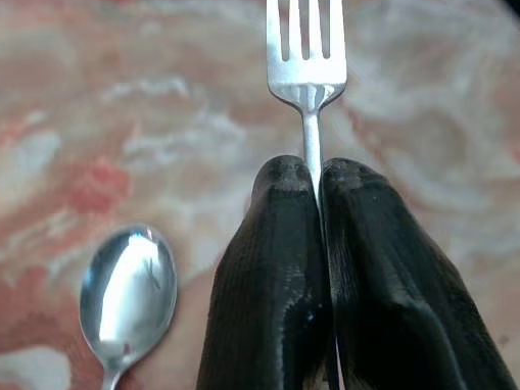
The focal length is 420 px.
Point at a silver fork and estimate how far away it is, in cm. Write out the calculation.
Location: (308, 84)
Edges: (268, 80), (346, 77)
Apparent span = √((346 - 268)² + (80 - 77)²) = 78 px
Real span ≈ 2.3 cm
Distance from the camera = focal length × real span / apparent span = 420 × 2.3 / 78 = 12.4 cm
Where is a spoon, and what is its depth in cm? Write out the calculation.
Location: (129, 294)
Edges: (83, 333), (164, 333)
Apparent span = 164 - 83 = 81 px
Real span ≈ 3.2 cm
Distance from the camera = focal length × real span / apparent span = 420 × 3.2 / 81 = 16.6 cm
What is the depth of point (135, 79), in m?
0.31
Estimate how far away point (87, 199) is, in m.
0.23
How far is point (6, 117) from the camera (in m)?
0.28
